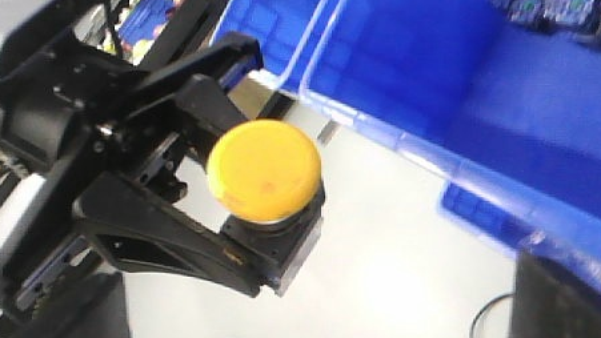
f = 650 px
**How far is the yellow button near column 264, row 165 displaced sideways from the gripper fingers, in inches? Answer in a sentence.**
The left/right gap between the gripper fingers and the yellow button near column 264, row 165 measures 0.7 inches left.

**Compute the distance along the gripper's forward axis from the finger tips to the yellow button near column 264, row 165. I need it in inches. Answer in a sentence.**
Ignoring sideways offset, the yellow button near column 264, row 165 is ahead of the fingertips along the gripper's pointing direction by 4.0 inches.

